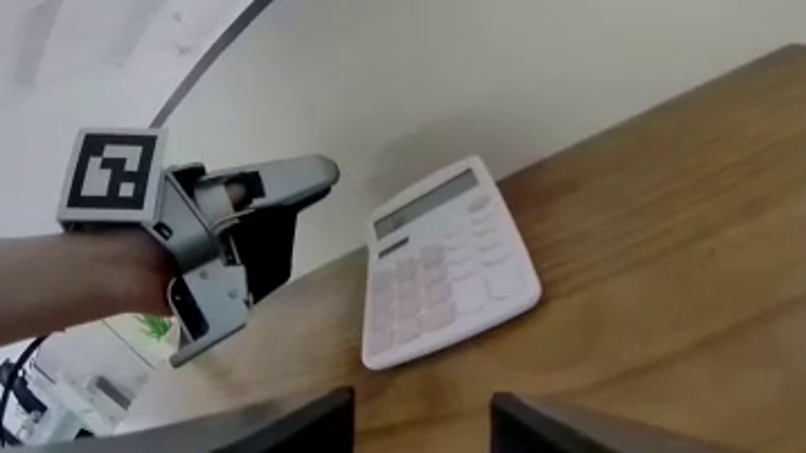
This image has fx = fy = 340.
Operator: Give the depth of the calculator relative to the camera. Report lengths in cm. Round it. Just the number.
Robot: 23
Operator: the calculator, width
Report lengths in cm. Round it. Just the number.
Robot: 12
